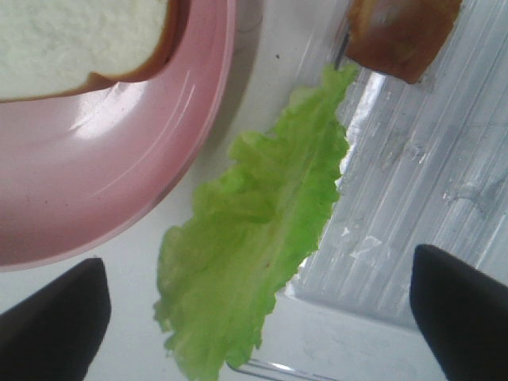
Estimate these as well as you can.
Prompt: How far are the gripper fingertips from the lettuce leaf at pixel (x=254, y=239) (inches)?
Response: The lettuce leaf at pixel (x=254, y=239) is 0.5 in away.

